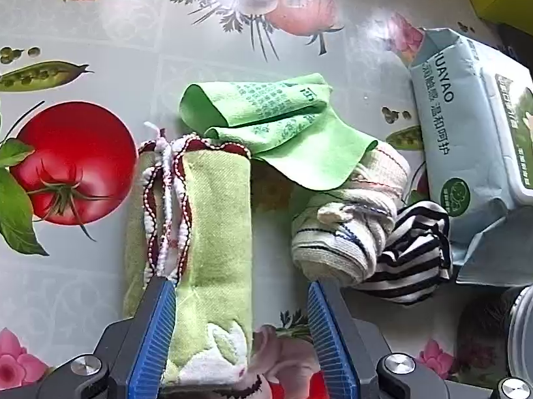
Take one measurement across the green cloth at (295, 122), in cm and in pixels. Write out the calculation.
Real size ≈ 8.6 cm
Edge pixels: (216, 82), (362, 156)
Size in the image = √((362 - 216)² + (156 - 82)²) = 164 px
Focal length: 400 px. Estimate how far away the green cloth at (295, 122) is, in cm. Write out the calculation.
Depth = focal length · real size / size in the image = 400 · 8.6 / 164 = 21.0 cm
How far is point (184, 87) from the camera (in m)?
0.226
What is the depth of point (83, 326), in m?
0.178
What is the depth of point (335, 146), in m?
0.213
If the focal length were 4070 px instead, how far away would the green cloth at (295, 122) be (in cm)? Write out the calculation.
Depth = focal length · real size / size in the image = 4070 · 8.6 / 164 = 213.4 cm
